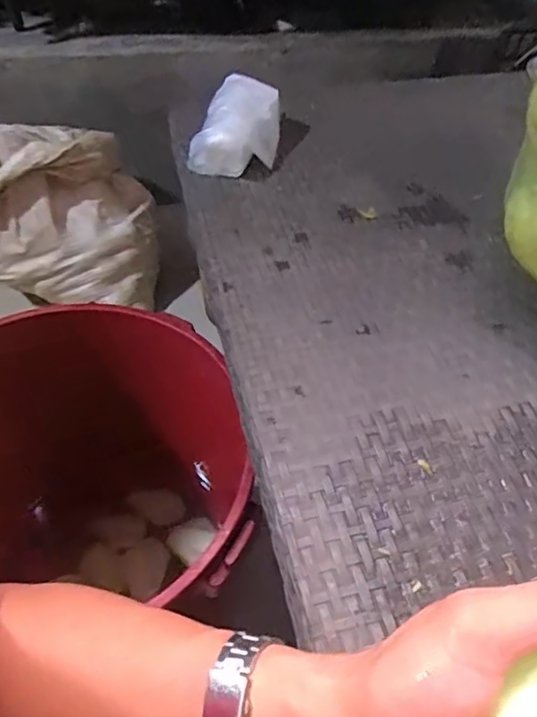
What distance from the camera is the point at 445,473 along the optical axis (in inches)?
17.13

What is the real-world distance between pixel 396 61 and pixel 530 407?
1.327 meters

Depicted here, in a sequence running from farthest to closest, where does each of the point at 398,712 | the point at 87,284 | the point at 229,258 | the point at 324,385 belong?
1. the point at 87,284
2. the point at 229,258
3. the point at 324,385
4. the point at 398,712

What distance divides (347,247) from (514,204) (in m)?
0.160

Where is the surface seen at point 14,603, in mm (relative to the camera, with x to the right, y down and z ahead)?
(-139, 135, 314)

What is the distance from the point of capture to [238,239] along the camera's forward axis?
60.4 cm

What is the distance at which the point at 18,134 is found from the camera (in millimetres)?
1391

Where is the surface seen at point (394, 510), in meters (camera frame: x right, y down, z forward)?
(0.094, 0.113, 0.414)

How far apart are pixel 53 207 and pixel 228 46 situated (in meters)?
0.587

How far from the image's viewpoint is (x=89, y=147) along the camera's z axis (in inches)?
48.72

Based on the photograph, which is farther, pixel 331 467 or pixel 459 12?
pixel 459 12

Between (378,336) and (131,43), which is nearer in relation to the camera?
(378,336)

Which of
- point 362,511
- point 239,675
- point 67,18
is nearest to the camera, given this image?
point 239,675

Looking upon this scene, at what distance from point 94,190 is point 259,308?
891 millimetres

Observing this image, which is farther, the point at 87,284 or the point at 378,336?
the point at 87,284

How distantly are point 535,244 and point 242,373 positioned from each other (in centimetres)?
28.0

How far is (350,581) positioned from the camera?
376 millimetres

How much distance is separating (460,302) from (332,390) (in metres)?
0.175

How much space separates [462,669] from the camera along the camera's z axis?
0.625 ft

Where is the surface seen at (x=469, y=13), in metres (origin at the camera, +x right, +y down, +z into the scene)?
(0.563, -0.953, 1.614)

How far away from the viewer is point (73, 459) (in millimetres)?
923

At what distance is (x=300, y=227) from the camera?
60.1cm

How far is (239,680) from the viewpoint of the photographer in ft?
0.792
